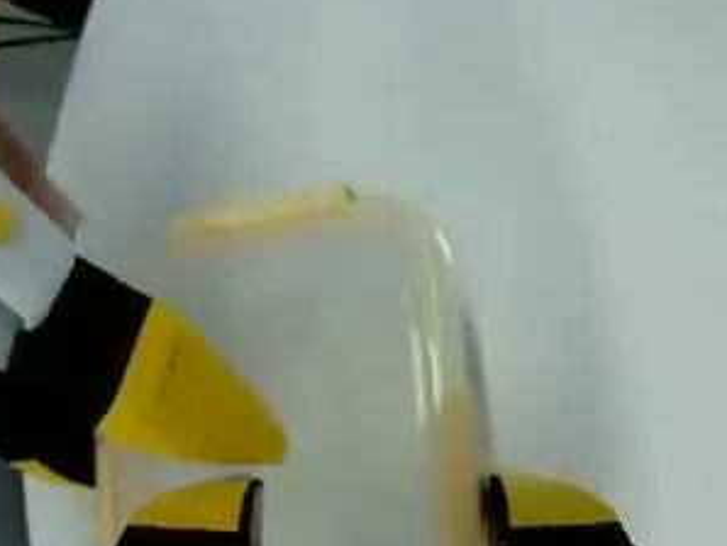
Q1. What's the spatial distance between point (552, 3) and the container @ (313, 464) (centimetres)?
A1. 24.9 cm

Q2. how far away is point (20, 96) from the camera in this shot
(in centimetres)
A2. 32.0 cm

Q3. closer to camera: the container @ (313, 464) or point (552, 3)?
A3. the container @ (313, 464)

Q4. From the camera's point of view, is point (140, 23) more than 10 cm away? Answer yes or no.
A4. yes

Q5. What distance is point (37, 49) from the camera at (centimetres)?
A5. 33.0 cm

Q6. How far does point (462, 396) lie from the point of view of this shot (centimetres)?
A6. 18.9 cm

